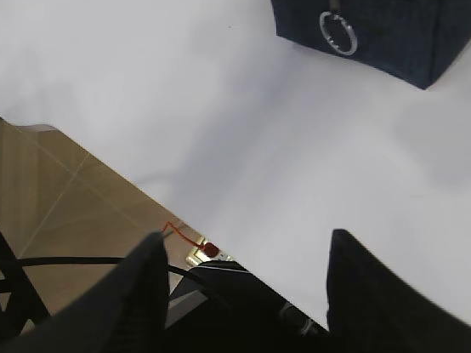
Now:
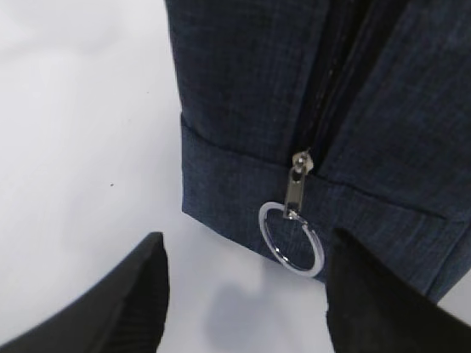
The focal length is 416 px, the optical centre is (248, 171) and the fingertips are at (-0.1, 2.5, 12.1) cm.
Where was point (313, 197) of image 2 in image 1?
[345, 3]
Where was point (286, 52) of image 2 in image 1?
out of view
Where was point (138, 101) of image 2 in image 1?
out of view
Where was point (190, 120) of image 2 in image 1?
out of view
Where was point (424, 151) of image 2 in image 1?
out of view
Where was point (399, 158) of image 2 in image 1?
out of view
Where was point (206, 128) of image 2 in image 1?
out of view
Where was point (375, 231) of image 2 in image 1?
[384, 17]
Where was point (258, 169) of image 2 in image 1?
out of view
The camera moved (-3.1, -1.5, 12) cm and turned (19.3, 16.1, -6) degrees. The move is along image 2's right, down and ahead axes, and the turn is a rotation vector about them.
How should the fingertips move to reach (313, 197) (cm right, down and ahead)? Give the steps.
Same point in image 1: (345, 3)
Lens distortion: small
Corrected for the turn = (345, 3) rotated by (-19.3, -16.1, 6) degrees = (231, 158)
Parallax in x = 231 − 313 = -82 px
Pixels from centre = 231 − 248 = -17 px
Depth = (focal length × move right − pixels from centre × move ahead) ÷ parallax = (416 × (-3.1) − (-17) × 12) ÷ (-82) = (-1289.6 − (-204)) ÷ (-82) = -1085.6 ÷ (-82) = 13.2 cm
Right of the camera = (x − centre x) × depth ÷ focal length = (313 − 248) × 13.2 ÷ 416 = 2.1 cm
Down from the camera = (y − centre y) × depth ÷ focal length = (197 − 171) × 13.2 ÷ 416 = 0.8 cm
Offset = (right, down, depth) − fingertips = (2.1, 0.8, 13.2) − (-0.1, 2.5, 12.1) = (2.2, -1.7, 1.1) cm
Would closing now pinch that exact spot? no
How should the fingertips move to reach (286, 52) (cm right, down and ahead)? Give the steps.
Same point in image 1: out of view, so can't triangulate
Estimated depth ≈ 10.1 cm
Right of the camera = (x − centre x) × depth ÷ focal length = (286 − 248) × 10.1 ÷ 416 = 0.9 cm
Down from the camera = (y − centre y) × depth ÷ focal length = (52 − 171) × 10.1 ÷ 416 = -2.9 cm
Offset = (right, down, depth) − fingertips = (0.9, -2.9, 10.1) − (-0.1, 2.5, 12.1) = (1.0, -5.4, -2.0) cm
Would closing now pinch that exact spot? no
